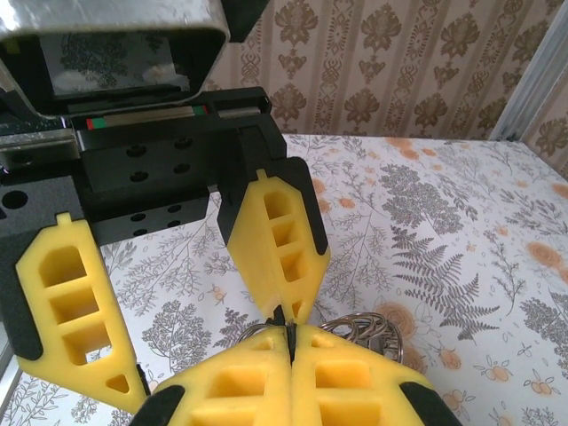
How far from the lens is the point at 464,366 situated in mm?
308

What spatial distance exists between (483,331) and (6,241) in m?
0.379

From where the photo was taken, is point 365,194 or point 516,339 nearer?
point 516,339

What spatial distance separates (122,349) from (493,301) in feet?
1.251

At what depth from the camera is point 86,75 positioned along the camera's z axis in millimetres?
84

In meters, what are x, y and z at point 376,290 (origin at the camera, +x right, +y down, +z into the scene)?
(0.094, 0.082, 0.362)

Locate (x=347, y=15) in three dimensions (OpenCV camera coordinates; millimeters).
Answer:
(97, -315, 549)

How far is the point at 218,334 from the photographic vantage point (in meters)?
0.310

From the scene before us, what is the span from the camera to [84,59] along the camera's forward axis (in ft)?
0.257

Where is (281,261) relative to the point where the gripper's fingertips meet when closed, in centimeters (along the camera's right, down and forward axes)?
(-0.3, -1.8, 3.4)

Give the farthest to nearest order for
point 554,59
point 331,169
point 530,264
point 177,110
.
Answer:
point 554,59 > point 331,169 > point 530,264 > point 177,110

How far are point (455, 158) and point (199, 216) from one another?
20.97 inches

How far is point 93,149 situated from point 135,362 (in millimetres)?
67

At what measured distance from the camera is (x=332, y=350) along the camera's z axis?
0.075 metres

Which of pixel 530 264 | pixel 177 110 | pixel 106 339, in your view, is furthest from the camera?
pixel 530 264

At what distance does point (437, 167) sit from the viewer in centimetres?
55.6

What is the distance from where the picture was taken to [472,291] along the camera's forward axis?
37.3 centimetres

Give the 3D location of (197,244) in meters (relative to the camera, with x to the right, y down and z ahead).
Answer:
(-0.099, 0.035, 0.387)

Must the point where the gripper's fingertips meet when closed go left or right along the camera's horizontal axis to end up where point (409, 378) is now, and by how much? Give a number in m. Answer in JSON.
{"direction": "right", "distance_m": 0.021}

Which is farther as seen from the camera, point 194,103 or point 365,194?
point 365,194

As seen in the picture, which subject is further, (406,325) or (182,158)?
(406,325)

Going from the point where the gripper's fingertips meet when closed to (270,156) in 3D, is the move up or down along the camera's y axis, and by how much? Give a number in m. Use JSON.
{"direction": "up", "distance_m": 0.057}

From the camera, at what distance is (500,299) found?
1.209ft

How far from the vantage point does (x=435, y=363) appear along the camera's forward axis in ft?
1.012

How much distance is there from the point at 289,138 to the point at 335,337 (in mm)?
522

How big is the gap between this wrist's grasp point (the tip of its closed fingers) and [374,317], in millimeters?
243

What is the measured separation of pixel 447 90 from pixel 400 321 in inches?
19.80
